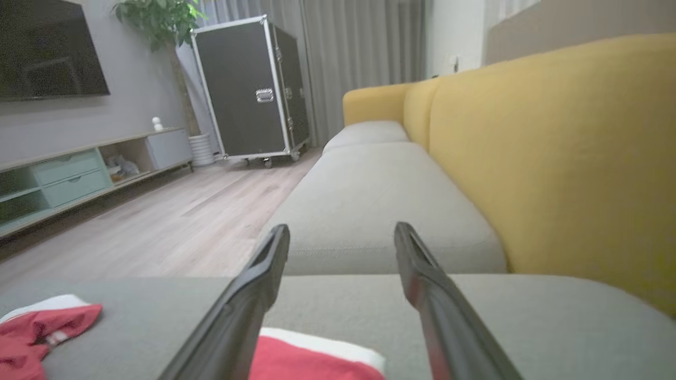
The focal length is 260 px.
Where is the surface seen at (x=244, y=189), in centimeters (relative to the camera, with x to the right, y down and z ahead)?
(-75.9, -17.4, 211.6)

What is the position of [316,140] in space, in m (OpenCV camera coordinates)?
(-0.299, -0.975, 3.599)

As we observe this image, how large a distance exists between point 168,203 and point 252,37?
61.30 inches

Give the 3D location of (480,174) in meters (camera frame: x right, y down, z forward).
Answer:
(0.378, -0.096, 0.690)

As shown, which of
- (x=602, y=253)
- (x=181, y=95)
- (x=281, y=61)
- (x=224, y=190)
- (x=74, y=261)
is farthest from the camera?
(x=181, y=95)

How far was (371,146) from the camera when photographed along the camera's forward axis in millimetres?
1328

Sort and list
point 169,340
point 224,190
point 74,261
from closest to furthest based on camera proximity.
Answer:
point 169,340
point 74,261
point 224,190

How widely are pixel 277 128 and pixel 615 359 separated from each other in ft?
8.516

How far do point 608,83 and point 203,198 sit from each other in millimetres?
2197

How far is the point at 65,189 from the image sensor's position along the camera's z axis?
5.471ft

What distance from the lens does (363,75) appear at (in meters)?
3.217

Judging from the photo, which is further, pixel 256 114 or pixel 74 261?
pixel 256 114

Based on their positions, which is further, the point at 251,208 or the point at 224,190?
the point at 224,190

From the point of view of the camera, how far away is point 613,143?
355 millimetres

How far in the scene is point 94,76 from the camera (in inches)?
81.72

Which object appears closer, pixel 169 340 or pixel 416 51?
pixel 169 340

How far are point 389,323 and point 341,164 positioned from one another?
32.41 inches

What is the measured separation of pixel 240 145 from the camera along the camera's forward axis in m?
2.616

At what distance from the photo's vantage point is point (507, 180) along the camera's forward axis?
548mm

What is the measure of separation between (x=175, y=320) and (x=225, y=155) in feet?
8.599

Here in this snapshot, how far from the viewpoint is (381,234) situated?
0.550 m

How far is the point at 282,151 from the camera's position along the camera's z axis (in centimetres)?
258.1

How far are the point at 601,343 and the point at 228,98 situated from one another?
280.9 cm
